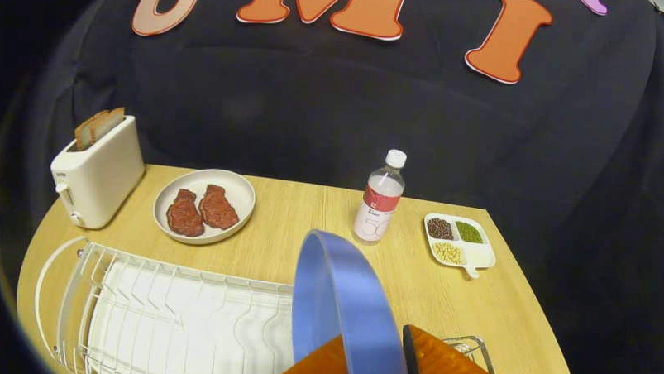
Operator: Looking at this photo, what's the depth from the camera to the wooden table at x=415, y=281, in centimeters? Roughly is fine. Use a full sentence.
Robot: The wooden table at x=415, y=281 has a depth from the camera of 40 cm.
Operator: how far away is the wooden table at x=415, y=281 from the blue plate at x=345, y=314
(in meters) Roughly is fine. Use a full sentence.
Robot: The actual distance between the blue plate at x=345, y=314 and the wooden table at x=415, y=281 is close to 0.35 m.
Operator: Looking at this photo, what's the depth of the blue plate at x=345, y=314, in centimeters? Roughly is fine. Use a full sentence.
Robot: The blue plate at x=345, y=314 lies at roughly 9 cm from the camera.
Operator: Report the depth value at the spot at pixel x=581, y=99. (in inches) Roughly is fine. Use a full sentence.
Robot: The spot at pixel x=581, y=99 is at a depth of 18 in.
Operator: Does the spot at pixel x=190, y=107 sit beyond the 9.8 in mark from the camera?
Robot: Yes.
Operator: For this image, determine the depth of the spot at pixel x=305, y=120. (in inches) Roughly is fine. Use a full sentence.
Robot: Relative to the camera, the spot at pixel x=305, y=120 sits at a depth of 23 in.
